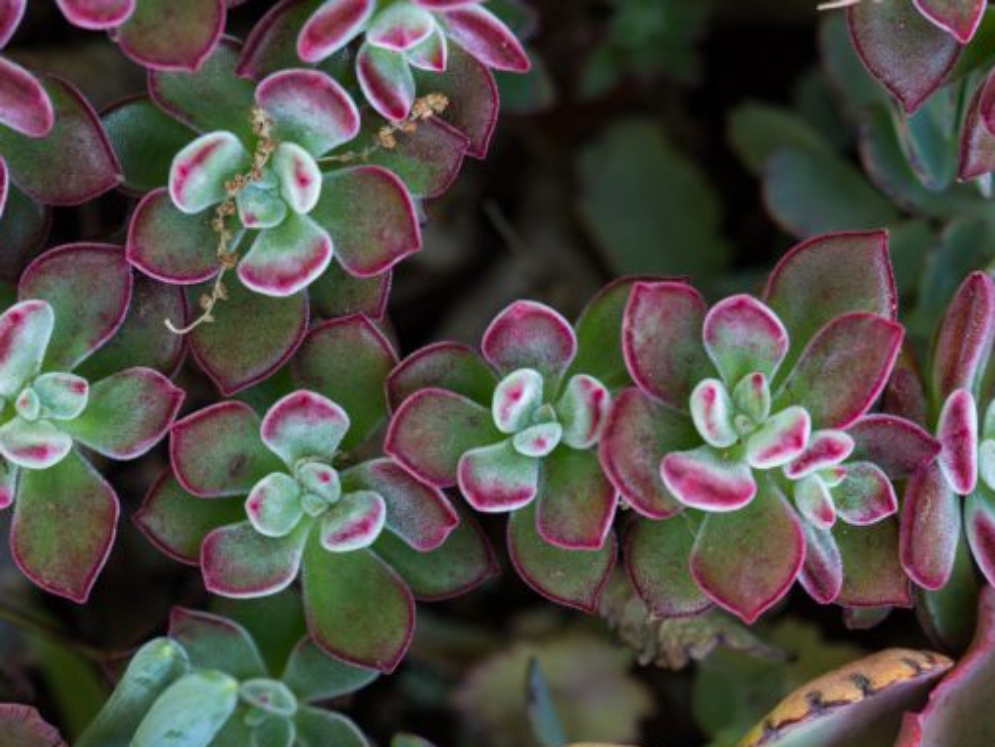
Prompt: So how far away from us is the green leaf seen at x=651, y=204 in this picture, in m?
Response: 0.670 m

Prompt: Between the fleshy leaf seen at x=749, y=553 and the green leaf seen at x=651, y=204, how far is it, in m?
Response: 0.201 m

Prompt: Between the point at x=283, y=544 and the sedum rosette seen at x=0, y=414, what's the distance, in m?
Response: 0.063 m

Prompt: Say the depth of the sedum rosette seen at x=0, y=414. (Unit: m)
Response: 0.502 m

